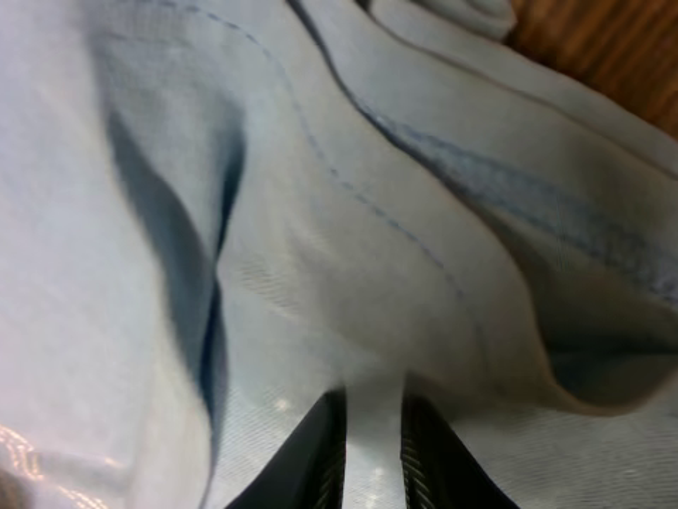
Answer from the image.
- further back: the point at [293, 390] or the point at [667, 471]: point at [293, 390]
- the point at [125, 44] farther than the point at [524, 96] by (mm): 32
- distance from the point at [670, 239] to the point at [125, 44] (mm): 103
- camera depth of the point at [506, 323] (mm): 78
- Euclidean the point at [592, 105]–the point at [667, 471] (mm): 65
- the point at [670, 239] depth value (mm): 60
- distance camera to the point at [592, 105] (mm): 59
